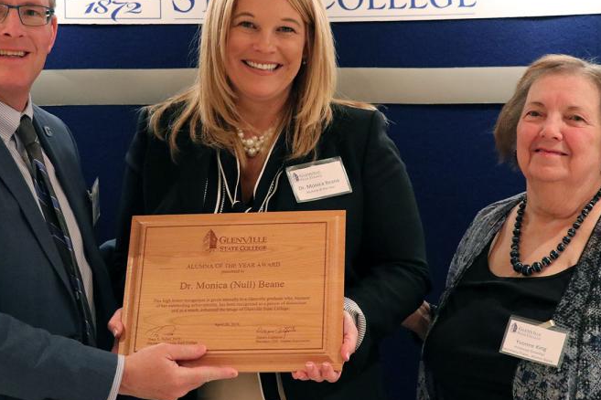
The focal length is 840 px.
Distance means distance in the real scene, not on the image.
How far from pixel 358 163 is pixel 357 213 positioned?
0.14 m

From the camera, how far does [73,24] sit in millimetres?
3283

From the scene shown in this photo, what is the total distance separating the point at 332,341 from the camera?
2.02 metres

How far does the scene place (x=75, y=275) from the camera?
2165mm

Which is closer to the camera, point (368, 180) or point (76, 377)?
point (76, 377)

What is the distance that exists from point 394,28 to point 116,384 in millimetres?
1908

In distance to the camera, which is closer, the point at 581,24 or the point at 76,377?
the point at 76,377

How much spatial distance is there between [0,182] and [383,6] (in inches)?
69.5

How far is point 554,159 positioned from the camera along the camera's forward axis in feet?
7.86

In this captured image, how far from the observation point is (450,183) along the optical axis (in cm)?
343

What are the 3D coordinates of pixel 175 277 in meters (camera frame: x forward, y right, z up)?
(2.10, -0.32, -0.19)

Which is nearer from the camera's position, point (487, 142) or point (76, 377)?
point (76, 377)

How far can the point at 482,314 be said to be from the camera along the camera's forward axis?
241cm

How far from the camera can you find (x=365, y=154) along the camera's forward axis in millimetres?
2341

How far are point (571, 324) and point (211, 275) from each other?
37.4 inches

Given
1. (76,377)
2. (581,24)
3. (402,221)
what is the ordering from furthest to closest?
(581,24)
(402,221)
(76,377)

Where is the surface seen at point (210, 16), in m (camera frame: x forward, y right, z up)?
(2.34, -0.25, 0.52)

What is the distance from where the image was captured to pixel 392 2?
3249mm

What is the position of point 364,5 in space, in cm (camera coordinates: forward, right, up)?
(326, 25, 76)

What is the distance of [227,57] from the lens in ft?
7.69

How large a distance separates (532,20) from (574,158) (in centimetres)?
104

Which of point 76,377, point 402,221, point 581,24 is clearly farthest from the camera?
point 581,24

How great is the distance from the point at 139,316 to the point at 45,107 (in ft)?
5.27
